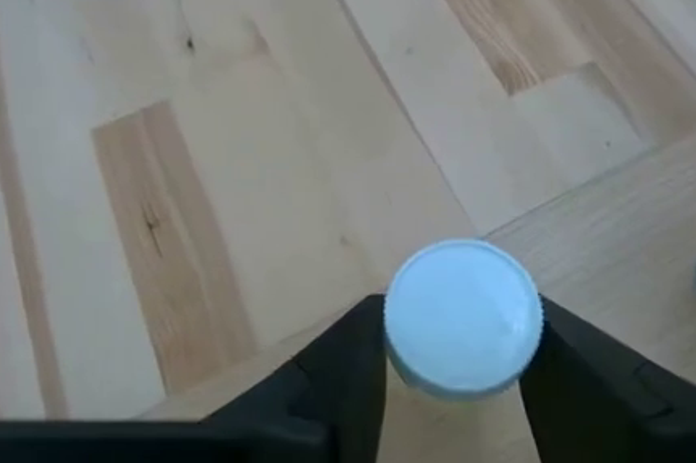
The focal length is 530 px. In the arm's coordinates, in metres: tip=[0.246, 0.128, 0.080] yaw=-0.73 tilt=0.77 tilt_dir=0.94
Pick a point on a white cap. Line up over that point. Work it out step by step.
White cap: pixel (464, 318)
Where the gripper would land: (455, 316)
Gap right in the image ≈ 0.001 m
Gap up in the image ≈ -0.006 m
Image right, in the arm's axes = (cos(yaw), sin(yaw)) = (cos(-0.73), sin(-0.73)) = (0.745, -0.667)
Image up, in the arm's axes = (-sin(yaw), cos(yaw)) = (0.667, 0.745)
Move = gap right × image right + gap up × image up = 0.001 × (0.745, -0.667) + (-0.006) × (0.667, 0.745) = (-0.003, -0.005) m
New position = tip + move = (0.246, 0.128) + (-0.003, -0.005) = (0.243, 0.123) m
Length of the move = √((-0.003)² + (-0.005)²) = 0.006 m
Already lined up (within 0.02 m)? 0.006 < 0.02, so yes
